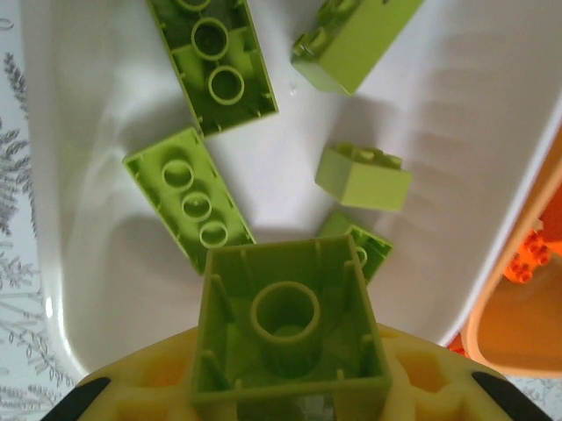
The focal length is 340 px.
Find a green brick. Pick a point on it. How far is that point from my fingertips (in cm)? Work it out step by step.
Where the fingertips would meet: at (290, 336), depth ≈ 9.4 cm
Green brick: at (174, 171), depth ≈ 14.2 cm
Ahead = object depth - fingertip depth = 14.2 - 9.4 = 4.8 cm
Right of the fingertips ≈ -4.7 cm
Down from the fingertips ≈ -5.1 cm
Total distance = sqrt(ahead^2 + right^2 + down^2) = sqrt(4.8^2 + (-4.7)^2 + (-5.1)^2) = 8.4 cm
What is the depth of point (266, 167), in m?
0.165
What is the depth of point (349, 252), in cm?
8.2
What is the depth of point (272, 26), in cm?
14.1
